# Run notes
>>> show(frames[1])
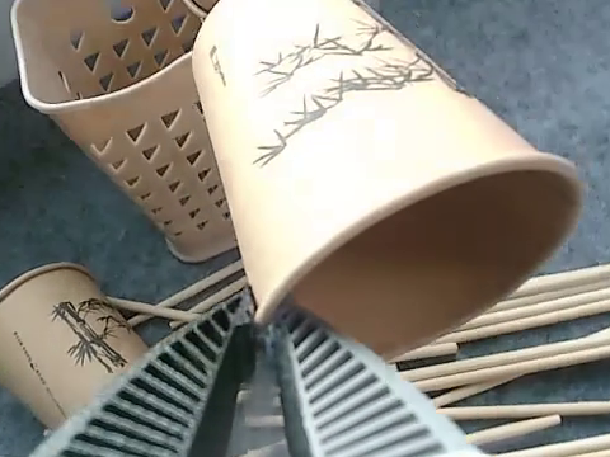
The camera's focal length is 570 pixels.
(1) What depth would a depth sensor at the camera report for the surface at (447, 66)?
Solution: Roughly 384 mm
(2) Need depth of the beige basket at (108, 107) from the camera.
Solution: Roughly 214 mm
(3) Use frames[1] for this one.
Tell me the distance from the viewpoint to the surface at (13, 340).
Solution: Roughly 268 mm
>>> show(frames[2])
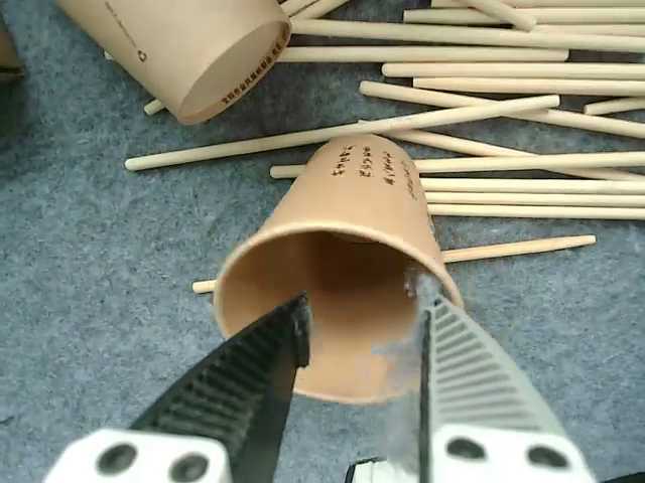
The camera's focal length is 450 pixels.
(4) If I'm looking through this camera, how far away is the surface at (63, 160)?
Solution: Roughly 224 mm
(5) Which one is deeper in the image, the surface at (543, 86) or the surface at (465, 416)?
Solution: The surface at (543, 86)
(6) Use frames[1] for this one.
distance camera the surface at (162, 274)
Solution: Roughly 350 mm
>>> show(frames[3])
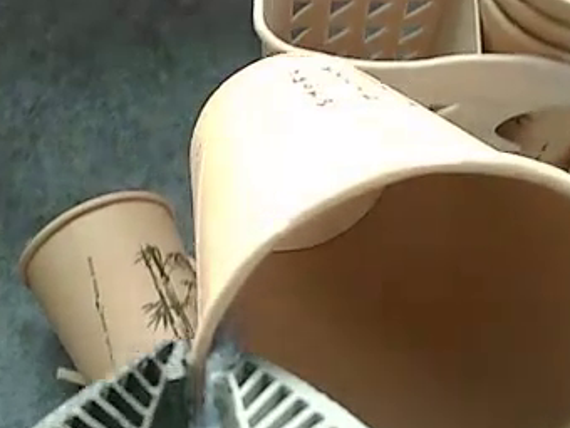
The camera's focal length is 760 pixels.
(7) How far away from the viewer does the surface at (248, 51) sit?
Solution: Roughly 429 mm
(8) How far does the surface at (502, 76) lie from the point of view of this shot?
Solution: Roughly 239 mm
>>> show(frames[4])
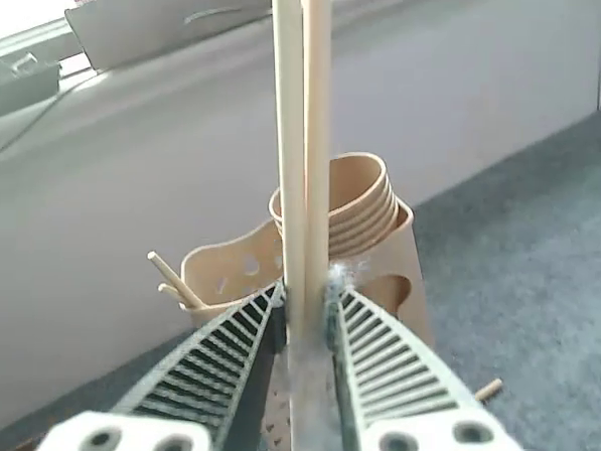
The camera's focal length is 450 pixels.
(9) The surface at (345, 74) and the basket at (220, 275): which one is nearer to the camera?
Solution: The basket at (220, 275)
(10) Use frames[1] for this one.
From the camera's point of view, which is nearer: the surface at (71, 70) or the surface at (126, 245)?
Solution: The surface at (71, 70)
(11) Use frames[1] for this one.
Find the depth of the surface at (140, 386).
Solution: Roughly 100 mm
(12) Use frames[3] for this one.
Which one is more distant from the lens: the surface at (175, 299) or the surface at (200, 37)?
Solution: The surface at (200, 37)
